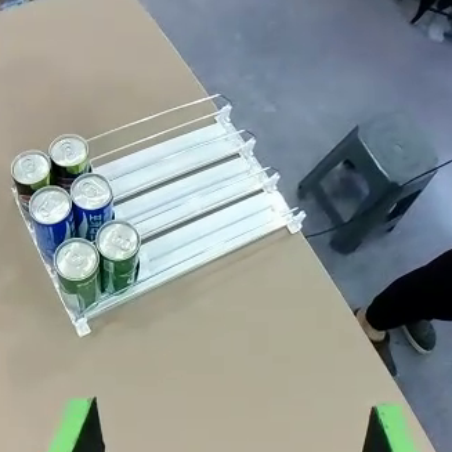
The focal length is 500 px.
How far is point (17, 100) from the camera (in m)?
0.769
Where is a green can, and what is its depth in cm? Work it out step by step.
Pixel: (76, 259)
Edges: (59, 275), (99, 273)
Size in pixels = sqrt((99 - 59)^2 + (275 - 273)^2) = 40 px
True size ≈ 4.6 cm
Distance from the camera = focal length * true size / size in pixels = 500 * 4.6 / 40 = 57.5 cm
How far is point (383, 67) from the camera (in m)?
2.260
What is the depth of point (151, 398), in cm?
64.2
